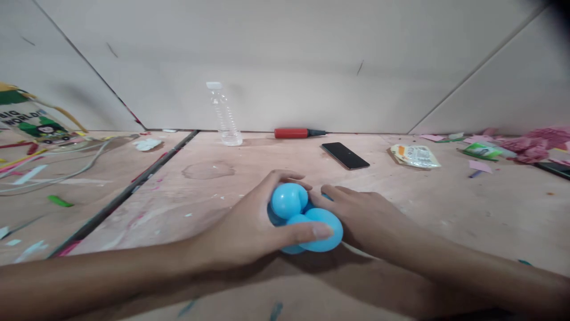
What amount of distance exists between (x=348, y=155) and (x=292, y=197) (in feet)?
1.12

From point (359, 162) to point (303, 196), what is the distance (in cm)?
31.3

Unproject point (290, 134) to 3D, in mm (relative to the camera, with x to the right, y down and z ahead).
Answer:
(-4, -116, 530)

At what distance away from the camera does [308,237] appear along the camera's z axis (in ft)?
0.39

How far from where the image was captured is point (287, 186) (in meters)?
0.18

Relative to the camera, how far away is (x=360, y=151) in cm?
49.4

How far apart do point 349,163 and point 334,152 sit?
0.229 ft

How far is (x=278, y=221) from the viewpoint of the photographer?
162mm

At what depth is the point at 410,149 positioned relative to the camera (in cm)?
49.2

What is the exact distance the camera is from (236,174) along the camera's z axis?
356 millimetres

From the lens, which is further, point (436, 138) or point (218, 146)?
point (436, 138)

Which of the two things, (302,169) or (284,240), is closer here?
(284,240)

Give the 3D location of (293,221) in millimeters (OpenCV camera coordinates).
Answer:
(1, 92, 157)

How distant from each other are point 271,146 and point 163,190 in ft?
1.00

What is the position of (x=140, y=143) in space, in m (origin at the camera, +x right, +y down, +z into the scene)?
(-0.461, -0.063, 0.440)

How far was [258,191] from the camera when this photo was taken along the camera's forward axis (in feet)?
0.55

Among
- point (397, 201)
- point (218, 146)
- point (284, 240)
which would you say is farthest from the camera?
point (218, 146)

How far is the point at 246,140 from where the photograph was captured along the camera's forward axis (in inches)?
20.33

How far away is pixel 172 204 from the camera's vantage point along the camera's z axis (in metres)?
0.27

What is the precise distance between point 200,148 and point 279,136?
259 mm

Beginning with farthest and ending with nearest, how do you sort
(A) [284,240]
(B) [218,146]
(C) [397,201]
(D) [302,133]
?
(D) [302,133]
(B) [218,146]
(C) [397,201]
(A) [284,240]

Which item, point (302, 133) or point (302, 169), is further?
point (302, 133)

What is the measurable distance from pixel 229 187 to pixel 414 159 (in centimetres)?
56.5
